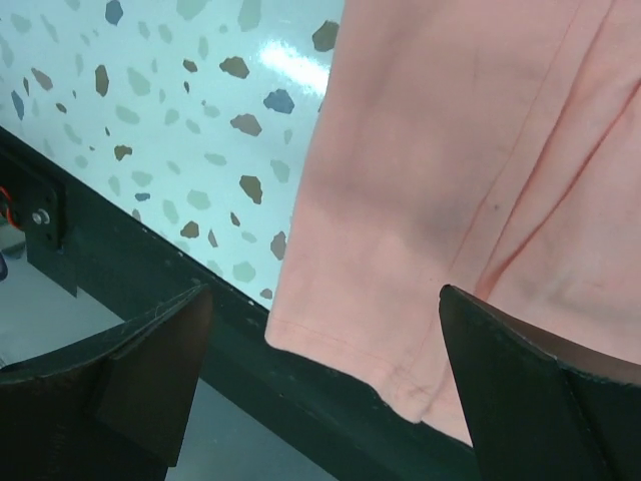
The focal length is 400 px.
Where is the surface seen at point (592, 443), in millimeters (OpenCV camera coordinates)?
(43, 32, 64)

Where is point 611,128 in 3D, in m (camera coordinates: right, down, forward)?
(0.114, -0.048, 0.157)

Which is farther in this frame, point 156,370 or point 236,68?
point 236,68

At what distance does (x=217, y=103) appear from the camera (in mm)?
229

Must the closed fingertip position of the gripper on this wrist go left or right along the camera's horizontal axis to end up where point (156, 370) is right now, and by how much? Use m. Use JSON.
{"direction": "left", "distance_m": 0.043}

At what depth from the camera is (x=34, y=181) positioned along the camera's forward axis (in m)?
0.32

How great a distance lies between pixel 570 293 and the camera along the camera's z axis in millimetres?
191

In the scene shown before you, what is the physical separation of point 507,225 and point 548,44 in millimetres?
79

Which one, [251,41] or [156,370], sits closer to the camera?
[156,370]

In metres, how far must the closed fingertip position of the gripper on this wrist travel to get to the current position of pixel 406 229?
0.08

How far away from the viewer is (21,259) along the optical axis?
1.283ft

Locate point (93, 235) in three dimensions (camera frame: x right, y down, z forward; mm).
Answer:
(-197, -9, 328)

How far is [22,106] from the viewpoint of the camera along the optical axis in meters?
0.30

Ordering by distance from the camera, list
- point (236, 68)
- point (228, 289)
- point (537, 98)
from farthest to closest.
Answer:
point (228, 289) > point (236, 68) > point (537, 98)

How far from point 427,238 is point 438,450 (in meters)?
0.16

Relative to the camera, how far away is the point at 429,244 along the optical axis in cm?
21.1

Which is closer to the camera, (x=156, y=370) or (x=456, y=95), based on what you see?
(x=156, y=370)

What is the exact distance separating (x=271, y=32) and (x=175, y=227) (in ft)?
0.51

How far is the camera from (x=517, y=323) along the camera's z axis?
102mm

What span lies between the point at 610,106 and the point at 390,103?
90 mm

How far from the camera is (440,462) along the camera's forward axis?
0.890 feet

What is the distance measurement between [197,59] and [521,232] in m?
0.20

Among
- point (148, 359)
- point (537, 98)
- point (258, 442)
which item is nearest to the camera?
point (148, 359)

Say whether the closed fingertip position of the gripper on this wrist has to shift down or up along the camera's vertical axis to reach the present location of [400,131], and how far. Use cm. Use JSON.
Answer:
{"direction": "up", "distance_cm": 7.4}

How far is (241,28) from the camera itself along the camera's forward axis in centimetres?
20.4

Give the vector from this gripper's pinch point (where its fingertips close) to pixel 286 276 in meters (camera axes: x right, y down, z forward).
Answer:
(-0.026, 0.001, 0.112)

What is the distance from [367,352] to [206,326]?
14.2 cm
